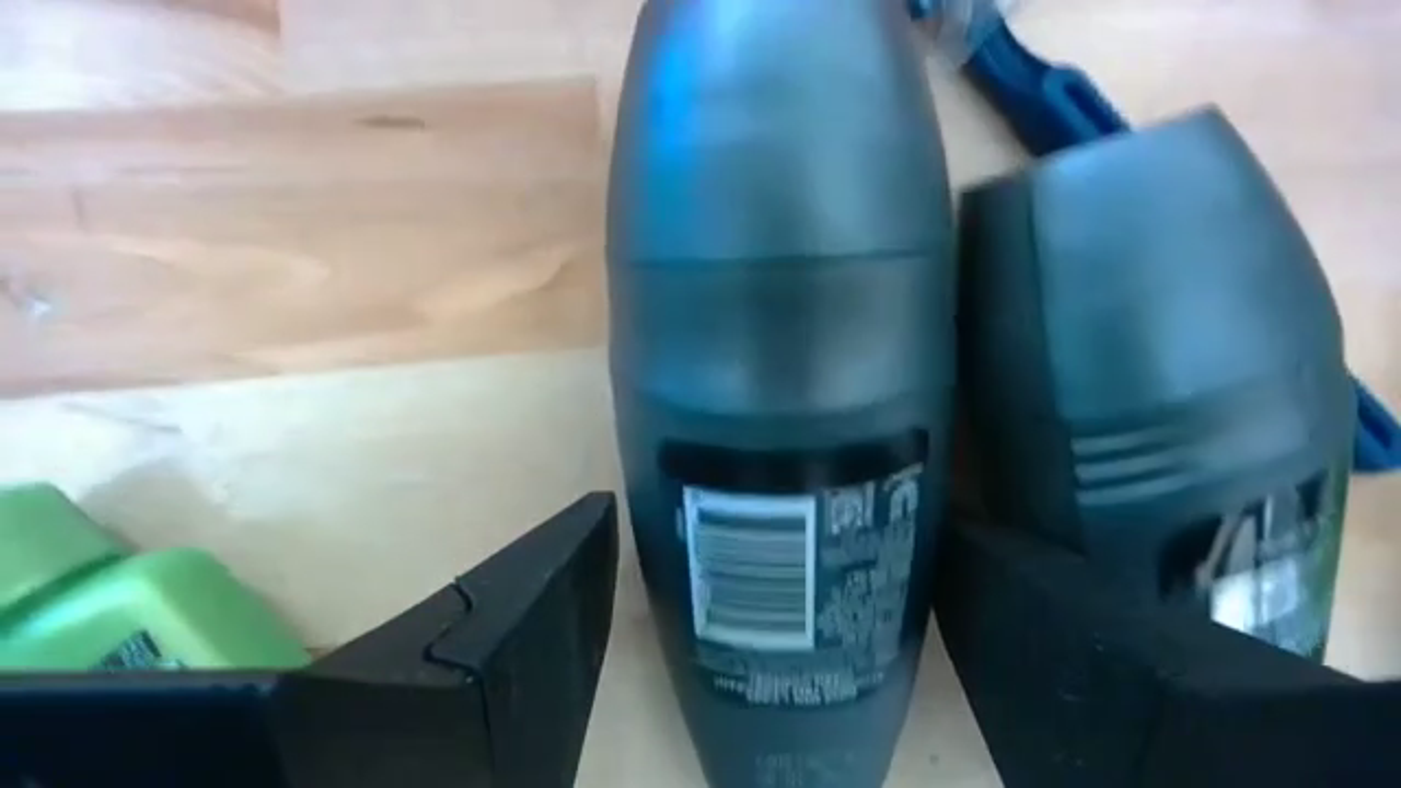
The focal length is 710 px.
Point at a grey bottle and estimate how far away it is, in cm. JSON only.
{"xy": [773, 373], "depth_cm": 8.0}
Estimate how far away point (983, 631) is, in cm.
8.7
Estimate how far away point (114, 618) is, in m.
0.093
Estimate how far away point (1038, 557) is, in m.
0.082
